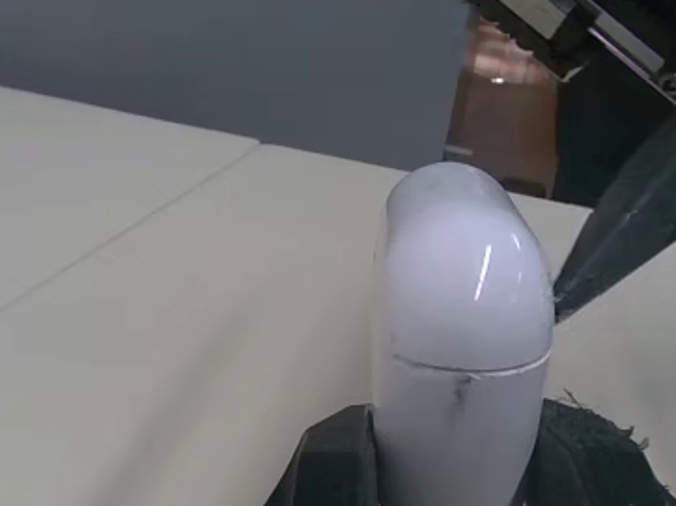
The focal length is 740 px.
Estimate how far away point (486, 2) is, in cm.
14.6
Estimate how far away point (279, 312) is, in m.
0.365
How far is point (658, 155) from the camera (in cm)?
10.4
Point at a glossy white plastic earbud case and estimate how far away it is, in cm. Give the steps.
Location: (462, 320)
Edge pixels: (374, 351), (546, 362)
Size in the image = √((546 − 374)² + (362 − 351)²) = 172 px
Real size ≈ 1.8 cm
Depth = focal length × real size / size in the image = 740 × 1.8 / 172 = 7.7 cm
